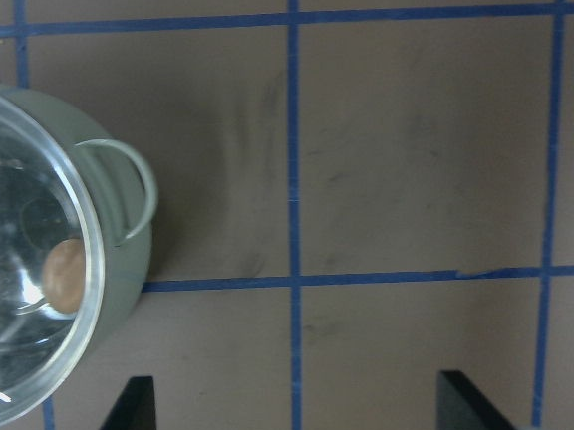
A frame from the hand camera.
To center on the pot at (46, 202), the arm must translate left.
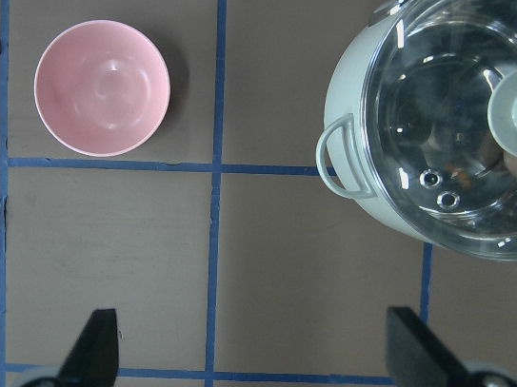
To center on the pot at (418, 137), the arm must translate right.
